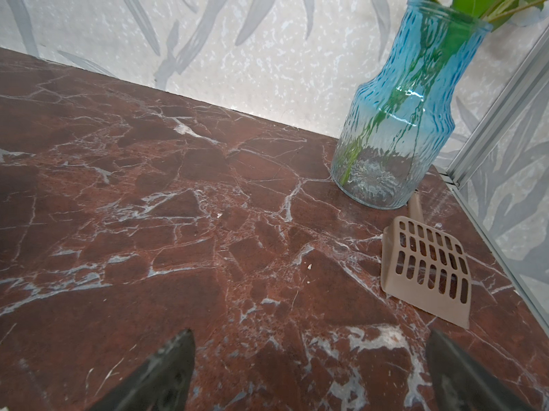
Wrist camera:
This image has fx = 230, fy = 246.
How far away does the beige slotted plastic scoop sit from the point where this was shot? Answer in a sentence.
The beige slotted plastic scoop sits 22.7 cm from the camera.
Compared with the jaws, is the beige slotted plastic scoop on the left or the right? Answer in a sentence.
To reach the beige slotted plastic scoop, the hand has to go right.
